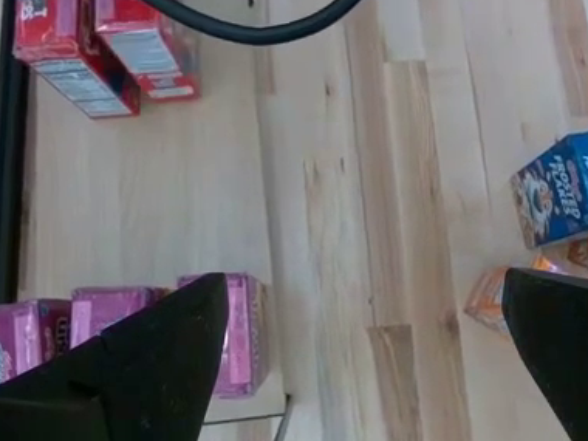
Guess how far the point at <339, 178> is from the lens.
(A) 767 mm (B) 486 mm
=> B
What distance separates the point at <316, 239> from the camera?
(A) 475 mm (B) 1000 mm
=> A
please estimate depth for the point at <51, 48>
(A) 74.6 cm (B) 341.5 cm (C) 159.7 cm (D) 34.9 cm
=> D
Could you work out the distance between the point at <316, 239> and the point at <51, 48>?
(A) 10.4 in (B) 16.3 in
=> A
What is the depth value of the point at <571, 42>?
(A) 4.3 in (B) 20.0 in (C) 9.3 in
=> B
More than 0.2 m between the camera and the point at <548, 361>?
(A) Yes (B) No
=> B
